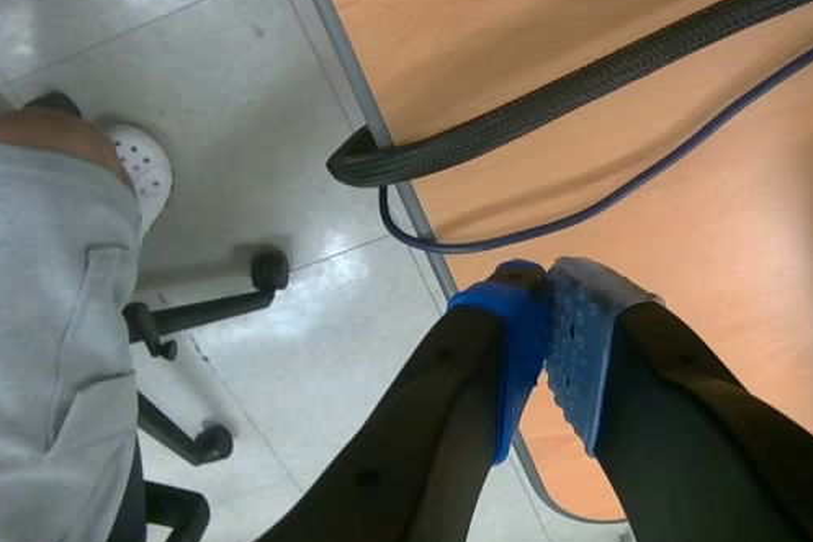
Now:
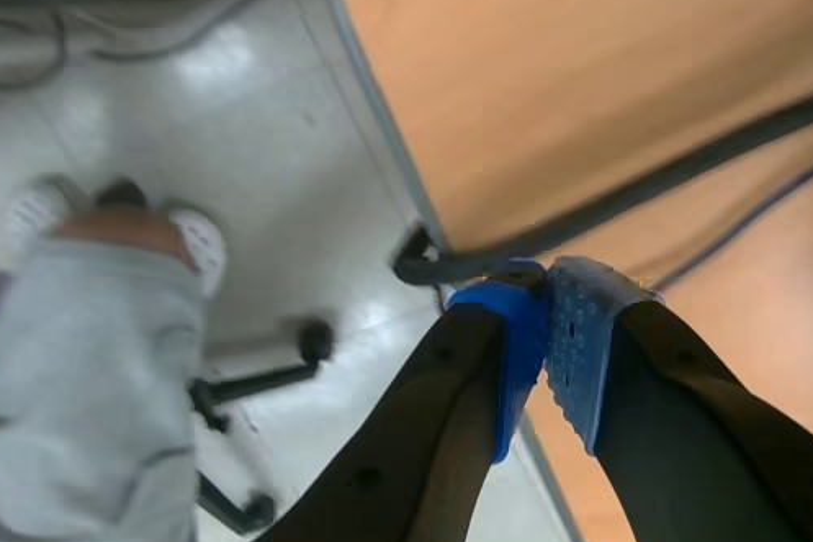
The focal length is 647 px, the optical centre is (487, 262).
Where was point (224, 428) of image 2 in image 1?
[172, 356]
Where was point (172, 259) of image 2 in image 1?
[99, 168]
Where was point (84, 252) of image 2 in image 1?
out of view
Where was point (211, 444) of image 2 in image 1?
[158, 372]
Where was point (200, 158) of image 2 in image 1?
[140, 70]
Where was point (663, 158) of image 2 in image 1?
[632, 41]
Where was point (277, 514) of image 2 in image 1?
[232, 445]
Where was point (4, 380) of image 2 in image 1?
out of view
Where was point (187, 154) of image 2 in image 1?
[125, 66]
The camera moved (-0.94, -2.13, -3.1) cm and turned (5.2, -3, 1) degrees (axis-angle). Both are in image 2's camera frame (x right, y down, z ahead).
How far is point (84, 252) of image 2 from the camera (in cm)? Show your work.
In image 1: out of view, so can't triangulate
Depth by eye ≈ 55.9 cm
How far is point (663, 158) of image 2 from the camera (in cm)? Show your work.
In image 1: (632, 41)
Lens distortion: small
Corrected for the turn = (632, 41) rotated by (-5.2, 3, -1) degrees = (660, 100)
Disparity in y = 100 - 158 = -58 px
Pixels from centre = 100 - 262 = -162 px
Depth = (focal length * move down - pixels from centre * move ahead) / disparity = (647 * (-2.13) - (-162) * (-3.1)) / (-58) = (-1378.11 - 502.2) / (-58) = -1880.31 / (-58) = 32.4 cm
